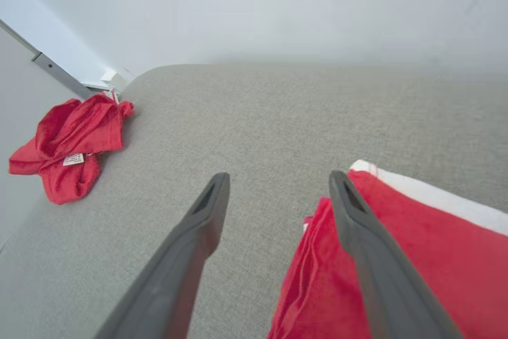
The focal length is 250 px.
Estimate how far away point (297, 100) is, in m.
0.307
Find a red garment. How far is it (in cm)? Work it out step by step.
Pixel: (79, 128)
Endpoints: (43, 182), (108, 98)
Apparent span = √((108 − 43)² + (182 − 98)²) = 106 px
Real span ≈ 15.1 cm
Depth = focal length × real span ÷ apparent span = 250 × 15.1 ÷ 106 = 35.6 cm
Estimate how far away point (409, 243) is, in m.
0.185
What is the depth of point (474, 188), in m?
0.189
